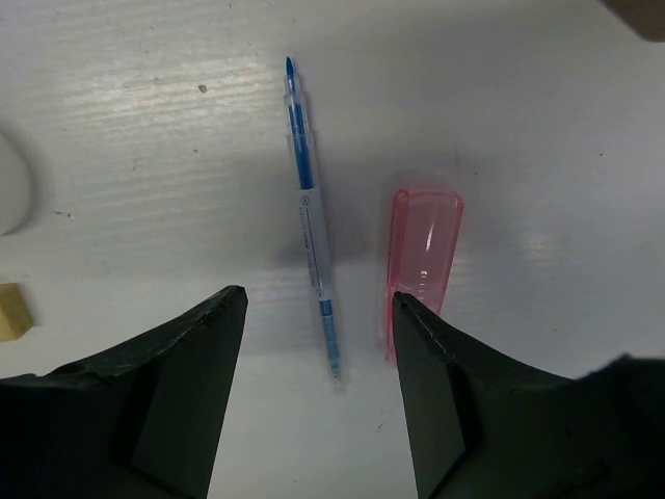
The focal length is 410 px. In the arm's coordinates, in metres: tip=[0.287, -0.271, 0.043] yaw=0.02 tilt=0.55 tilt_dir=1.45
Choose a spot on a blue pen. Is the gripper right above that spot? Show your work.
Blue pen: pixel (313, 217)
Where the gripper would land: (313, 272)
Gap right in the picture: about -0.001 m
Gap up in the picture: about 0.024 m
Picture right, in the arm's axes = (cos(yaw), sin(yaw)) = (cos(0.02), sin(0.02)) = (1.000, 0.020)
Picture up, in the arm's axes = (-sin(yaw), cos(yaw)) = (-0.020, 1.000)
Move = gap right * picture right + gap up * picture up = -0.001 * (1.000, 0.020) + 0.024 * (-0.020, 1.000) = (-0.001, 0.024) m
New position = tip + move = (0.287, -0.271) + (-0.001, 0.024) = (0.286, -0.247) m
Distance to move = sqrt((-0.001)^2 + 0.024^2) = 0.024 m
Lined up (within 0.02 m)? 0.024 >= 0.02, so no
